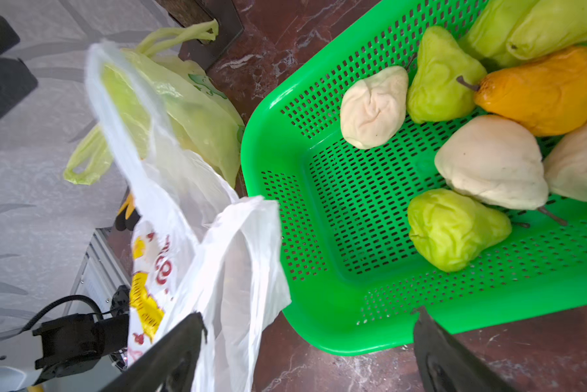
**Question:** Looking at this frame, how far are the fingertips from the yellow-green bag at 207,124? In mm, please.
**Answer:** 300 mm.

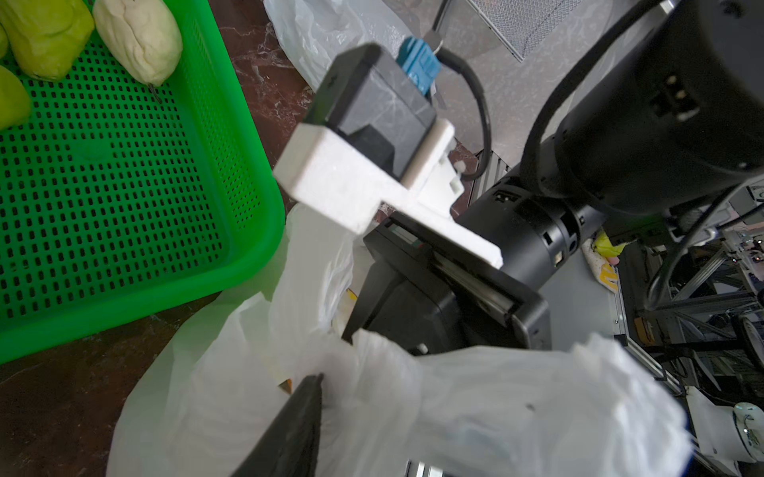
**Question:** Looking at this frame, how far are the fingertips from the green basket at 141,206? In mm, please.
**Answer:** 319 mm.

